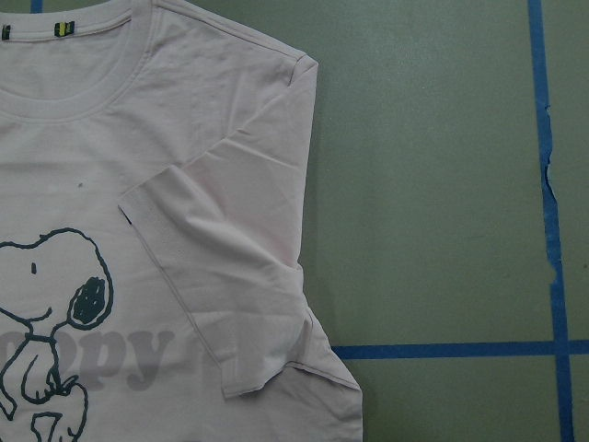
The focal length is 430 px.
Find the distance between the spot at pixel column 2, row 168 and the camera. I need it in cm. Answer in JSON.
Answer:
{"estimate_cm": 34.2}
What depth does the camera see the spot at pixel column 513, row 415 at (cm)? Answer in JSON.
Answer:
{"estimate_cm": 30.1}
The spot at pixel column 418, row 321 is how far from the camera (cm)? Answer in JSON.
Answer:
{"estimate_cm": 31.1}
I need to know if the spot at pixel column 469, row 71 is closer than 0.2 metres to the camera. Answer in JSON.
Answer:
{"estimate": false}
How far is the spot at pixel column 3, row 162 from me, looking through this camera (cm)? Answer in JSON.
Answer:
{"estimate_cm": 34.2}
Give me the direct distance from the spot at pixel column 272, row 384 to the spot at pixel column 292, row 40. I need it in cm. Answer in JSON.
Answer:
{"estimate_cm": 26.5}
